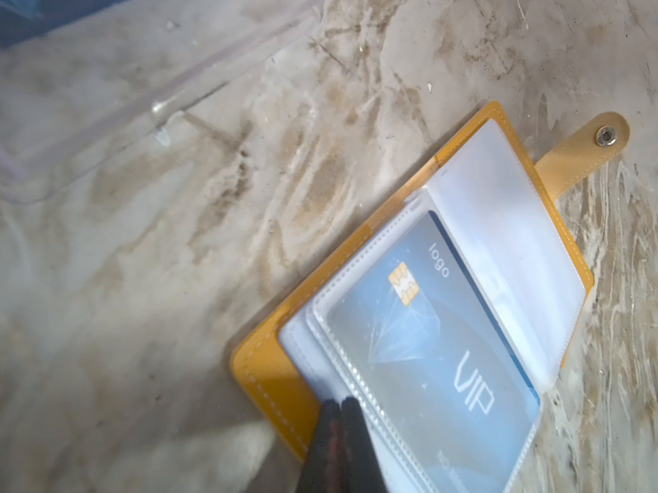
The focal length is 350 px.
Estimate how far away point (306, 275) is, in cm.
10.6
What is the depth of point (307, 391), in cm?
9.4
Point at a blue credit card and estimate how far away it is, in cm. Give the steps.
Location: (413, 326)
Edge pixels: (376, 263), (507, 482)
Size in the image = sqrt((507 - 376)^2 + (482 - 263)^2) = 255 px
True size: about 8.6 cm
Distance = focal length * true size / size in the image = 350 * 8.6 / 255 = 11.8 cm
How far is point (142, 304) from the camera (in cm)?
8.3
